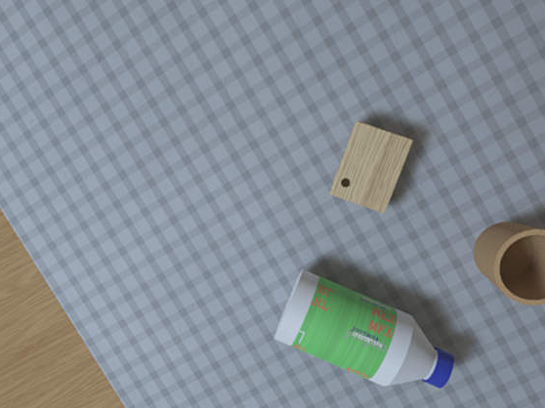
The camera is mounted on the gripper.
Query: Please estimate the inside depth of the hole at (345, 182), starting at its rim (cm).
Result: 1 centimeter
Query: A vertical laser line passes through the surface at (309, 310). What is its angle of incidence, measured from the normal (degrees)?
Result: 19 degrees
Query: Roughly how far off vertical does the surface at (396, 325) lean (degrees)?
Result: 38 degrees
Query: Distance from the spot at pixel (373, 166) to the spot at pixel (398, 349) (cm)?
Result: 14 centimeters
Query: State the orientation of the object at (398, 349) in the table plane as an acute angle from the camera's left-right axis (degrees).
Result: 22 degrees
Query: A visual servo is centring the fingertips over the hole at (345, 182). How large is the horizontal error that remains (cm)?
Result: 7 centimeters
